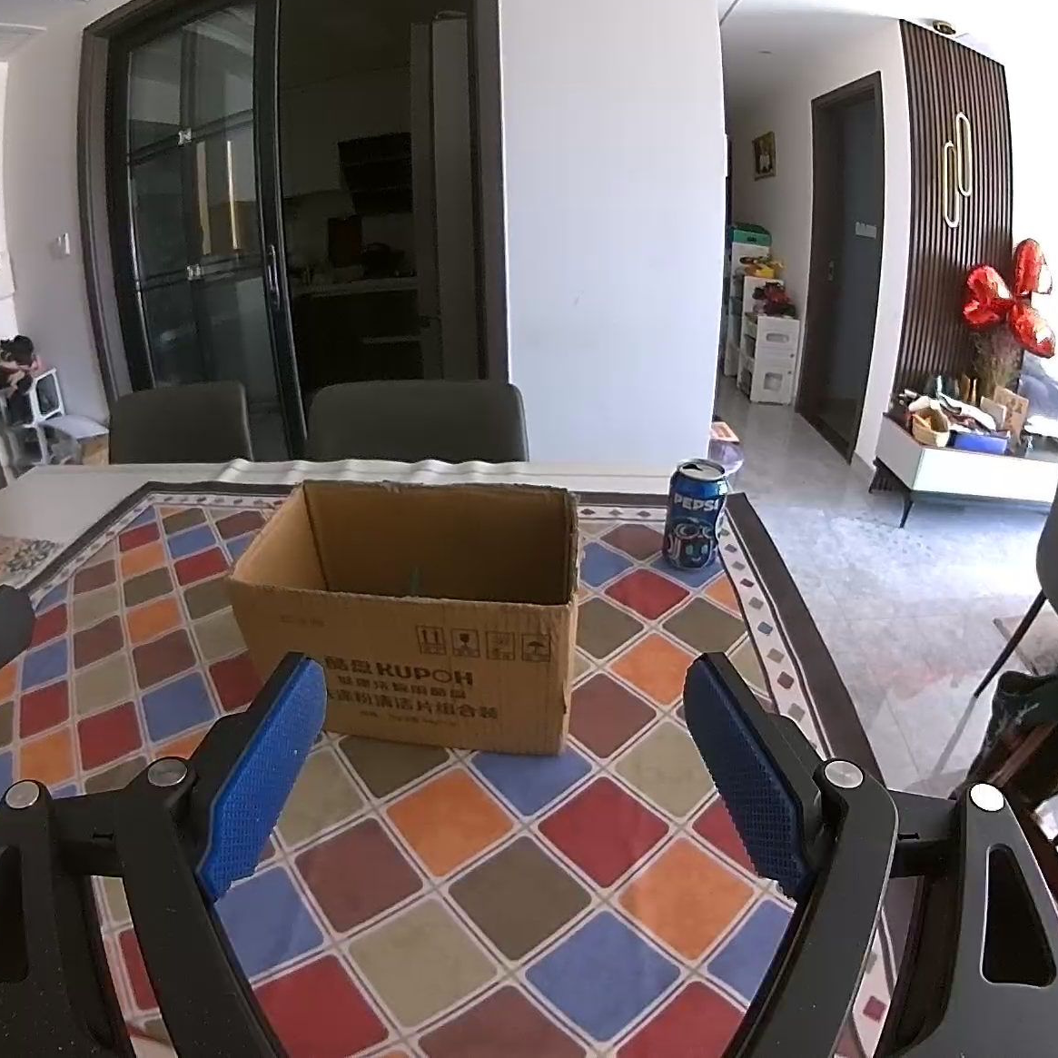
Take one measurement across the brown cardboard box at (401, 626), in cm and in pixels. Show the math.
True span ≈ 20.5 cm
Edge pixels: (394, 740), (410, 485)
Span in the image = √((410 − 394)² + (740 − 485)²) = 256 px
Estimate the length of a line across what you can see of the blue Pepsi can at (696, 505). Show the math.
True span ≈ 12.1 cm
Edge pixels: (688, 569), (703, 458)
Span in the image = √((703 − 688)² + (569 − 458)²) = 112 px
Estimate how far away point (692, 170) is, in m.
1.249
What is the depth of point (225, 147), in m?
1.416
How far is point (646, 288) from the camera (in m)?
1.419
